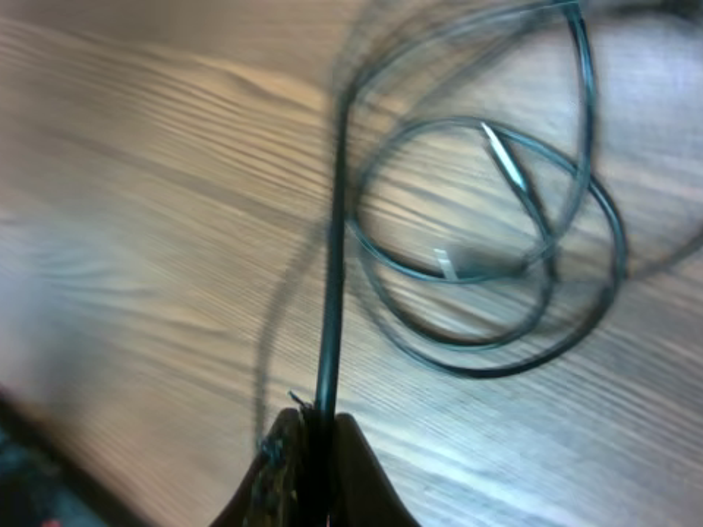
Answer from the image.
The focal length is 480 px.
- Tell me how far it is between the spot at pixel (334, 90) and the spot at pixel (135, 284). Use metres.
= 0.210
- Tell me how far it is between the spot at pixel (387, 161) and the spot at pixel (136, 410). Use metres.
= 0.284
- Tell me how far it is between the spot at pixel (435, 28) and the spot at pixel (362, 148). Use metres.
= 0.064
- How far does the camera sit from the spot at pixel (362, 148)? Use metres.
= 0.244
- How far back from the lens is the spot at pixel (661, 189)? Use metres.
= 0.190
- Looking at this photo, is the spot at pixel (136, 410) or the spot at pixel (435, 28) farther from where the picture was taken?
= spot at pixel (136, 410)
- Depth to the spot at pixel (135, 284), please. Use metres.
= 0.345
